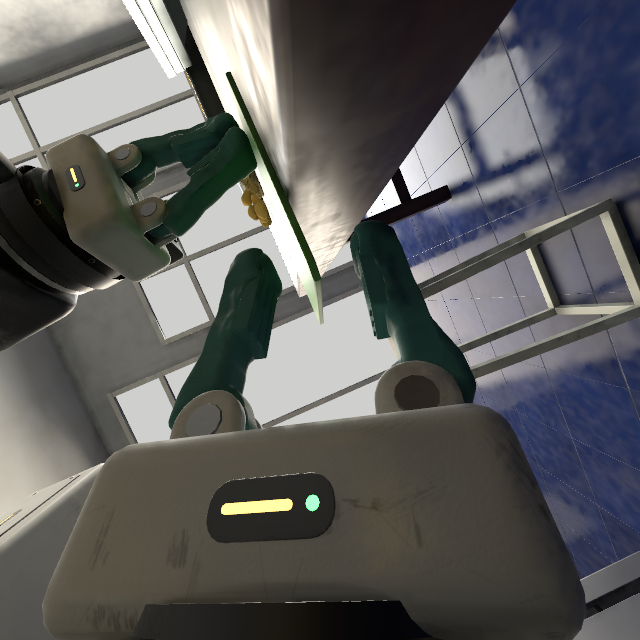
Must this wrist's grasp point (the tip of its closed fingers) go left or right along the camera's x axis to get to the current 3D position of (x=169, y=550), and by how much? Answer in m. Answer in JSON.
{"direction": "left", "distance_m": 0.019}

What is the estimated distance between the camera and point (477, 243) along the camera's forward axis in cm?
126.0

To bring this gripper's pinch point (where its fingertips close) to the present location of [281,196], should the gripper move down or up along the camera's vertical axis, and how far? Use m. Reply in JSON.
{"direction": "up", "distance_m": 0.025}

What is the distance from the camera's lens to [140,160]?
181 millimetres

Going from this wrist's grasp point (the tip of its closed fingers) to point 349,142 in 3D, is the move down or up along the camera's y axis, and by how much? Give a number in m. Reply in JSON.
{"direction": "up", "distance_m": 0.032}

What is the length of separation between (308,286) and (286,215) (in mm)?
53

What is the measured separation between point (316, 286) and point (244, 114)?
0.288 feet

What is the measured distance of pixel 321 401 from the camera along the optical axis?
283.8 centimetres

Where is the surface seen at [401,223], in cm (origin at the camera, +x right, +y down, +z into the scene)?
(50.2, -59.5, 188.1)

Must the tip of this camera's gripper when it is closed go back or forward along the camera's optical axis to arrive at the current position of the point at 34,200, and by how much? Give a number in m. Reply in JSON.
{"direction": "forward", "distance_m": 0.022}

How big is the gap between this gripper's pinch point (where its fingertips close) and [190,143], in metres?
0.123

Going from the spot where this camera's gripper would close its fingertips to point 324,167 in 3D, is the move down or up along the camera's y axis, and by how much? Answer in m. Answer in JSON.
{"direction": "up", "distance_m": 0.029}

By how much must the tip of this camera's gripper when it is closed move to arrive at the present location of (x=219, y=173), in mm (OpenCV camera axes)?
(-53, -57, 47)

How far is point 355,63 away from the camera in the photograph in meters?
0.062

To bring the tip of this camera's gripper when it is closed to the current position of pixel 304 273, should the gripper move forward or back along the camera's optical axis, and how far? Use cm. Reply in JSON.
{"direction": "forward", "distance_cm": 3.2}

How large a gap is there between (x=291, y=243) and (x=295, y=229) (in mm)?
50

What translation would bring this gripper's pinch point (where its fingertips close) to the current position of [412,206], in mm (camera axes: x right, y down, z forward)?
(391, -454, 1162)

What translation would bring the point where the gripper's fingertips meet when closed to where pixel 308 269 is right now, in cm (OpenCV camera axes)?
(-0.2, 0.4, -0.6)

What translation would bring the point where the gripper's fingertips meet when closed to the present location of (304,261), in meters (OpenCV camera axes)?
(-0.004, 0.001, -0.001)

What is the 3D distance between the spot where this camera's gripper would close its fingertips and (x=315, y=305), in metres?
0.052
